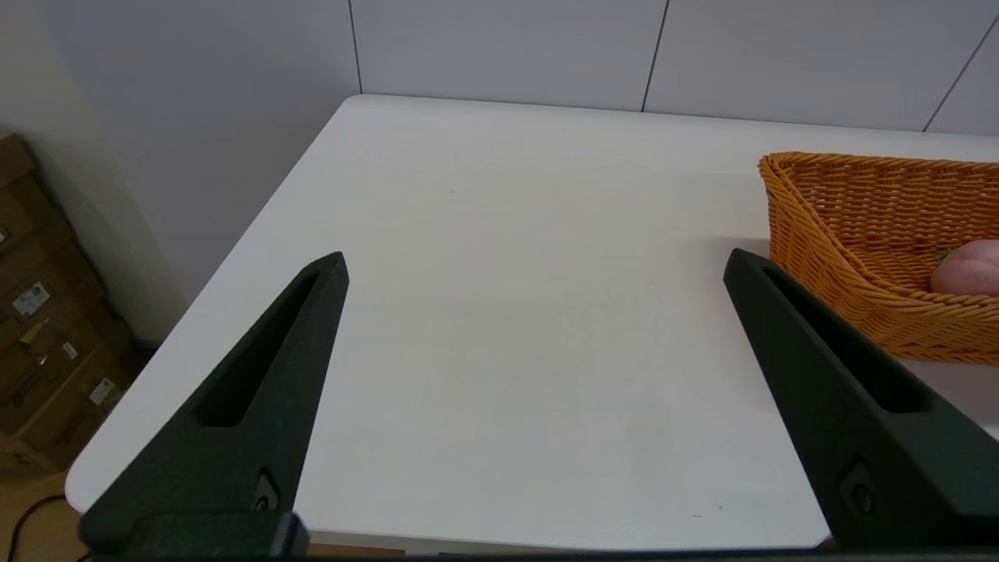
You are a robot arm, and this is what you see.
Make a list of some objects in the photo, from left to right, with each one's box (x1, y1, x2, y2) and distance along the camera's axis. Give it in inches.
brown cardboard box: [0, 176, 54, 254], 33.2 in
brown cardboard box: [0, 213, 73, 295], 33.6 in
brown cardboard box: [0, 244, 101, 352], 37.0 in
brown cardboard box: [0, 306, 129, 436], 35.1 in
brown cardboard box: [0, 344, 133, 476], 37.5 in
brown wicker basket: [759, 152, 999, 364], 18.4 in

